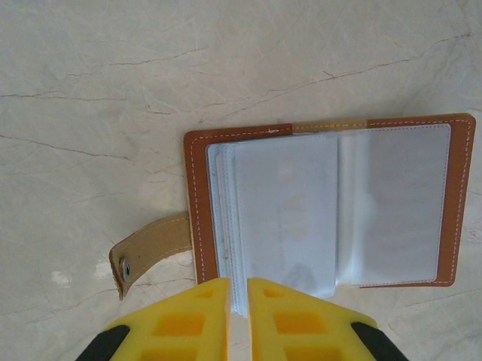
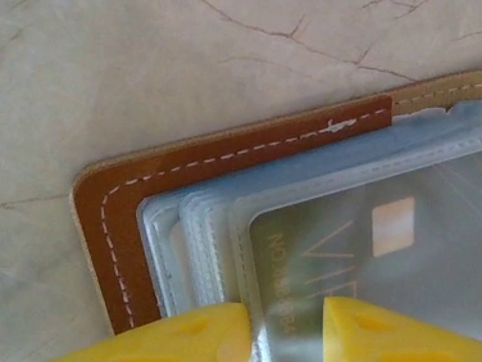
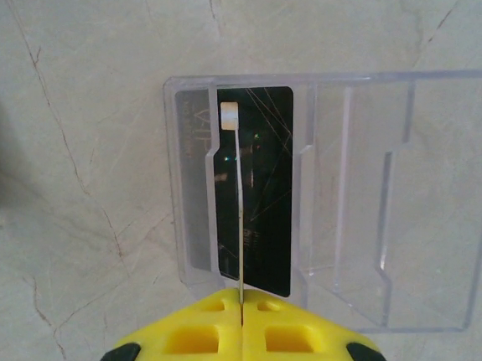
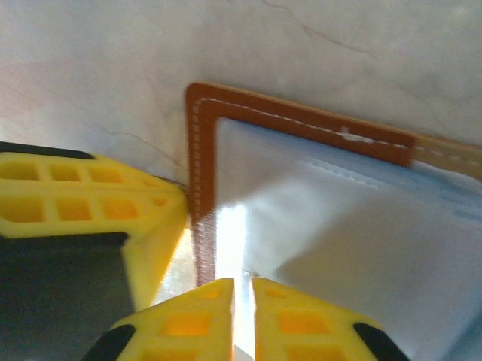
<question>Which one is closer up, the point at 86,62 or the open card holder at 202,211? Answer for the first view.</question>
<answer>point at 86,62</answer>
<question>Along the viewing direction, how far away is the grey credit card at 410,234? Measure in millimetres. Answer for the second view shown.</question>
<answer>91</answer>
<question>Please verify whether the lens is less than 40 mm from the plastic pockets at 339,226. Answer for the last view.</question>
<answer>no</answer>
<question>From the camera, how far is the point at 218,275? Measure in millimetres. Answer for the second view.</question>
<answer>85</answer>
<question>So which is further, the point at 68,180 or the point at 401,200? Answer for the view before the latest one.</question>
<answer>point at 401,200</answer>
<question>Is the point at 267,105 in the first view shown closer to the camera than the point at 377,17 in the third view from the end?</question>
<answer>no</answer>
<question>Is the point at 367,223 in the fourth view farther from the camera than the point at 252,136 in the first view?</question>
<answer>no</answer>
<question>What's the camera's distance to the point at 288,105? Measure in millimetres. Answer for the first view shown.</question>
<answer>156</answer>
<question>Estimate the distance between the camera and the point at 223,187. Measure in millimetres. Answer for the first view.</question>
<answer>146</answer>
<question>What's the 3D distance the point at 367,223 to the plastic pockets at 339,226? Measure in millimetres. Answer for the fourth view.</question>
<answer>7</answer>
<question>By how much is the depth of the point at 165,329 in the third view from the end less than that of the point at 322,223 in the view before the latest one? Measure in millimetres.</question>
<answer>102</answer>
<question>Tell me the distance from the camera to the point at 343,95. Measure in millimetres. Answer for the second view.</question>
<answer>90</answer>
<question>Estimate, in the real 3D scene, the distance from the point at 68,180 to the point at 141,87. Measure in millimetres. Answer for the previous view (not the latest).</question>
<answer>56</answer>
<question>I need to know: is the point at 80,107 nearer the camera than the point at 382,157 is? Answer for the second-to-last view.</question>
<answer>yes</answer>
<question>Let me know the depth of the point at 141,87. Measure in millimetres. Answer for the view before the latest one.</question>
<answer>149</answer>
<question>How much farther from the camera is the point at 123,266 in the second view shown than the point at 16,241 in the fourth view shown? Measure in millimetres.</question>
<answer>24</answer>
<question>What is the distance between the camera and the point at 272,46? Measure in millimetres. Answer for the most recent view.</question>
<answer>68</answer>
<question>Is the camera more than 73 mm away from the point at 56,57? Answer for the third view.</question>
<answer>yes</answer>
